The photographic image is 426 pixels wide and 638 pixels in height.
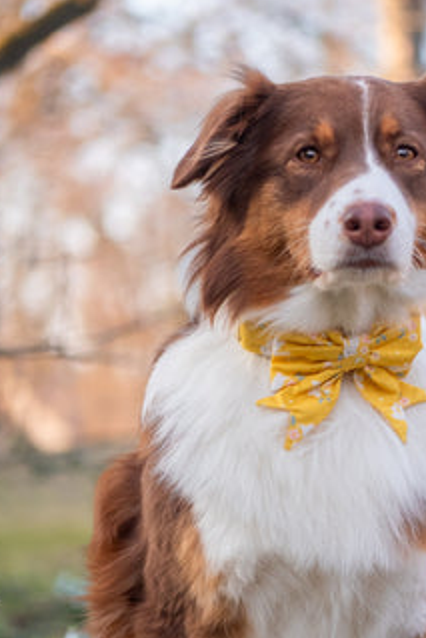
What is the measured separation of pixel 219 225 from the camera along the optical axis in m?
3.08

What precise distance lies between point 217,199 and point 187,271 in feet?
0.77

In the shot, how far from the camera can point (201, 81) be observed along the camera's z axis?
13.8 m

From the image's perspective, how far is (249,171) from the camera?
302cm

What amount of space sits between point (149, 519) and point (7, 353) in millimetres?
2918

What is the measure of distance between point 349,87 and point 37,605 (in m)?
5.24

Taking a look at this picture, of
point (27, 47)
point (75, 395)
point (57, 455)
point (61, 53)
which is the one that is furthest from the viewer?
point (75, 395)

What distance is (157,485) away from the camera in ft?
9.36

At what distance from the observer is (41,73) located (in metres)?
12.8

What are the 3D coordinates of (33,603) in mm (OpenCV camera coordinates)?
(-1201, 1892, 7352)

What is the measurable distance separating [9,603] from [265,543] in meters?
5.07

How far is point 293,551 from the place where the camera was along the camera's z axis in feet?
8.60

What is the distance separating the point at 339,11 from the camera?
11240mm

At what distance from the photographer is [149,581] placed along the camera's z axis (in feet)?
9.31

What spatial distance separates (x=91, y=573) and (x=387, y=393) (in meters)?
1.02

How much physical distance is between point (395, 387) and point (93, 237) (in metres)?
8.98

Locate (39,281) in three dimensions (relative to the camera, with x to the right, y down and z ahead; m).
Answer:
(-1.18, -0.26, 7.64)

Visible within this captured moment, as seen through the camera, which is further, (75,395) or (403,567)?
(75,395)

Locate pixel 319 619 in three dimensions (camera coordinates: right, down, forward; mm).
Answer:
(261, 737, 2701)

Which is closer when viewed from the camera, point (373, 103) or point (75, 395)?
point (373, 103)

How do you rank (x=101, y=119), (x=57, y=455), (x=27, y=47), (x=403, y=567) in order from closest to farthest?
1. (x=403, y=567)
2. (x=57, y=455)
3. (x=27, y=47)
4. (x=101, y=119)

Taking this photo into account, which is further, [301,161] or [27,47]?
[27,47]

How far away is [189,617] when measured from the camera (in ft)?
8.90
